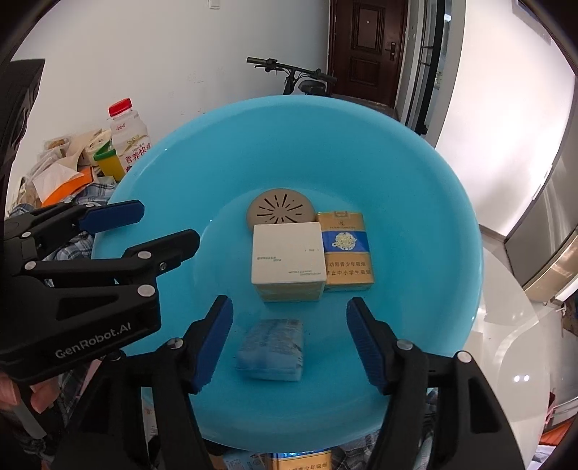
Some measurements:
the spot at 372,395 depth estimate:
87 millimeters.
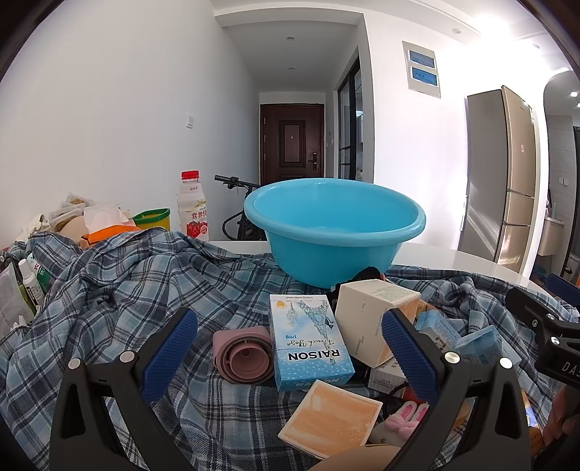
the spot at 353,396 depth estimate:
117 millimeters.
